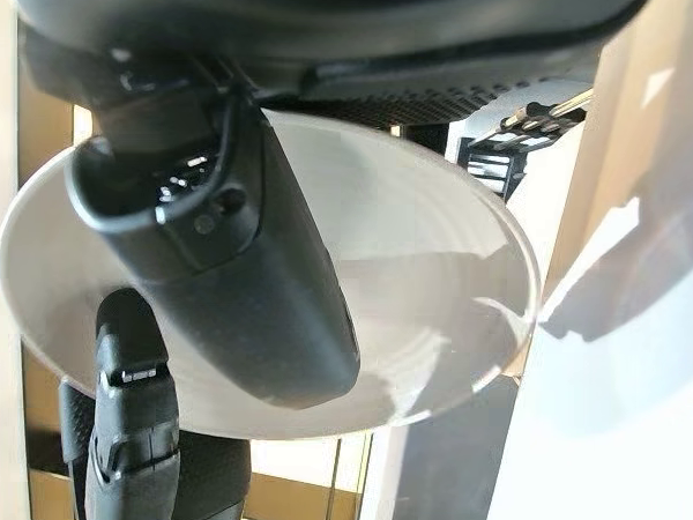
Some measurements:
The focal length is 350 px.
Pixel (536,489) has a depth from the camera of 13.3 cm.
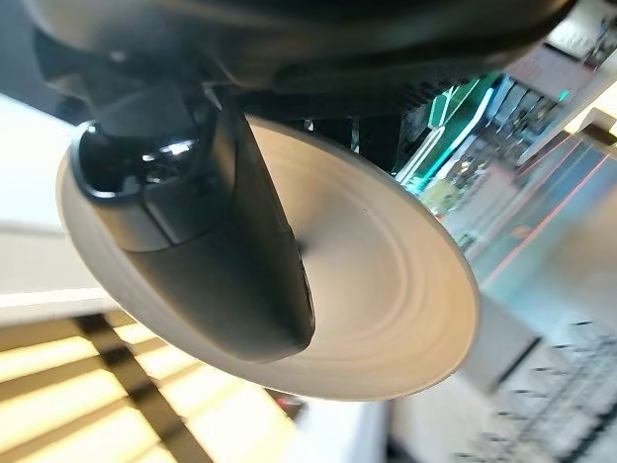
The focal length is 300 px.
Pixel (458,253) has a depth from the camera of 10.4 cm.
